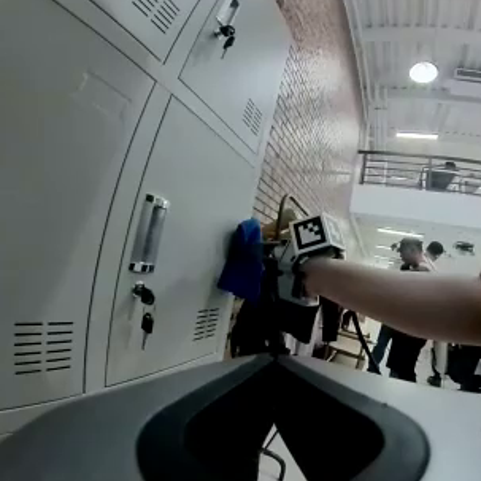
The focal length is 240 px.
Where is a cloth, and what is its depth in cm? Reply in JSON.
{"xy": [243, 259], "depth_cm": 49.3}
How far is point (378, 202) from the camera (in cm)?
520.1
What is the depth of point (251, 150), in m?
0.51
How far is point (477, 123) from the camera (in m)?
4.10
